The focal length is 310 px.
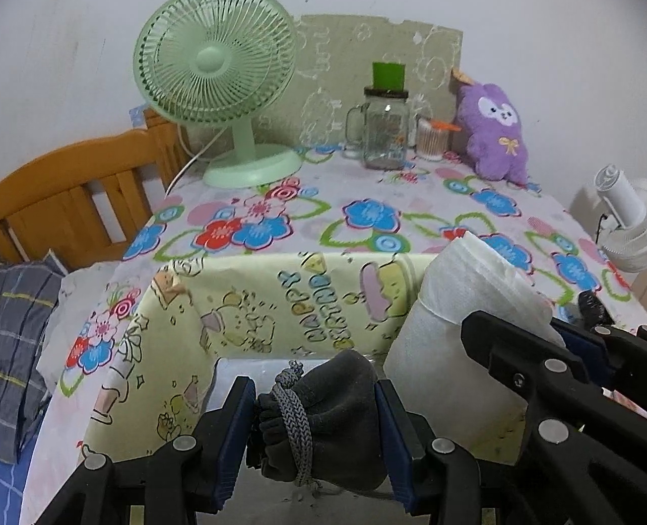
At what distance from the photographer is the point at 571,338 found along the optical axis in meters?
0.082

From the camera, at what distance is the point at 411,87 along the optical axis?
539mm

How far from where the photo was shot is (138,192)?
0.607 m

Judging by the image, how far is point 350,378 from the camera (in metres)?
0.114

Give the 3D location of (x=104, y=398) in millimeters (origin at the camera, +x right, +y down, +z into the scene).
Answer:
(-92, 54, 97)

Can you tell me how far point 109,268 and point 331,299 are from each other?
46.4 cm

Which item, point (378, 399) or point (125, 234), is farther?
point (125, 234)

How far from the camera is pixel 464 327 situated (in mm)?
108

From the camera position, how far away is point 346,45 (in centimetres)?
48.6

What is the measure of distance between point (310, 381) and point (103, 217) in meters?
0.799

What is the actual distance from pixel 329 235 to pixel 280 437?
0.278 m

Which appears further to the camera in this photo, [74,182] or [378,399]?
[74,182]

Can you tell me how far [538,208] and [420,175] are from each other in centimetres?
21.5

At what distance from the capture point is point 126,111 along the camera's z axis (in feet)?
1.657

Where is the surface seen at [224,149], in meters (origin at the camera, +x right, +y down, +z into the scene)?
(-0.195, -0.234, 0.581)

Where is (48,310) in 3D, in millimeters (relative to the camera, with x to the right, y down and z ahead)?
(-664, 87, 524)

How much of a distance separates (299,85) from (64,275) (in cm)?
77.4

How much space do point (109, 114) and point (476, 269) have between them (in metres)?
0.730

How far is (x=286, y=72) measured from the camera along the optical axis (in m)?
0.357

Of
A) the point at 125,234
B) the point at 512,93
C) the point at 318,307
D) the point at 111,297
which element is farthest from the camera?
the point at 125,234

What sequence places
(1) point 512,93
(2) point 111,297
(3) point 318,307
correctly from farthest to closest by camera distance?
(1) point 512,93 → (2) point 111,297 → (3) point 318,307

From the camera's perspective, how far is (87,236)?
0.654 meters
